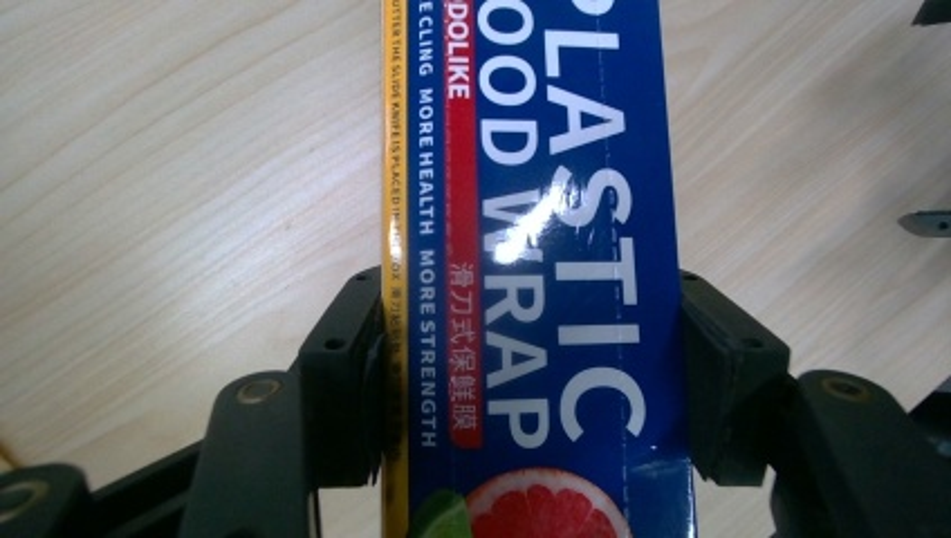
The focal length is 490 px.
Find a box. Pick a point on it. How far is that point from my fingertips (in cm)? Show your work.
Where the fingertips would meet: pixel (517, 301), depth ~ 11.4 cm
Box: pixel (532, 279), depth ~ 8.6 cm
Forward = object depth - fingertip depth = 8.6 - 11.4 = -2.8 cm
Right of the fingertips ~ 0.0 cm
Down from the fingertips ~ -0.6 cm
Total distance = sqrt(forward**2 + right**2 + down**2) = sqrt((-2.8)**2 + 0.0**2 + (-0.6)**2) = 2.9 cm
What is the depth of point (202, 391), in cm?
21.9
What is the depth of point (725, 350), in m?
0.074
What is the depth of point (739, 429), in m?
0.074
